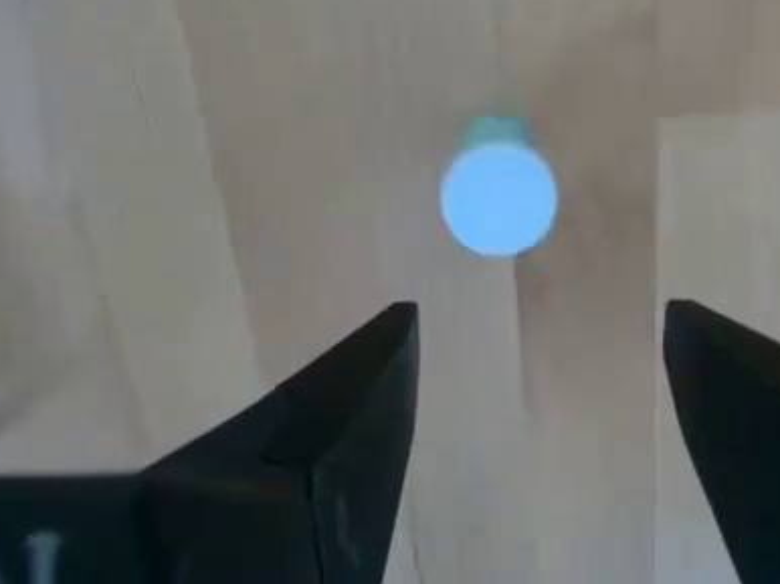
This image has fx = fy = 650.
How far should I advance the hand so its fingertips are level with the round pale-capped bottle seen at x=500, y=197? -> 4 cm
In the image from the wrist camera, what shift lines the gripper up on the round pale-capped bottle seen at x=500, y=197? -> 1 cm to the left, 1 cm up
